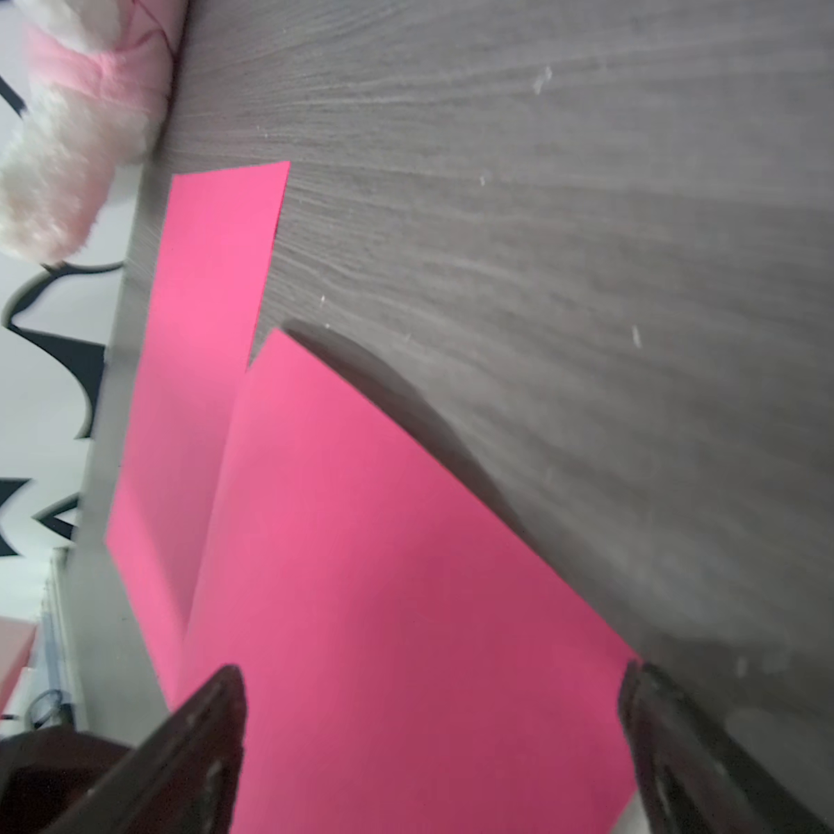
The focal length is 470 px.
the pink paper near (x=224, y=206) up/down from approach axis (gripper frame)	up: 7 cm
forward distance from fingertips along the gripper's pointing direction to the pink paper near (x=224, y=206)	24 cm
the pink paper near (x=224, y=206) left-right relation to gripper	left
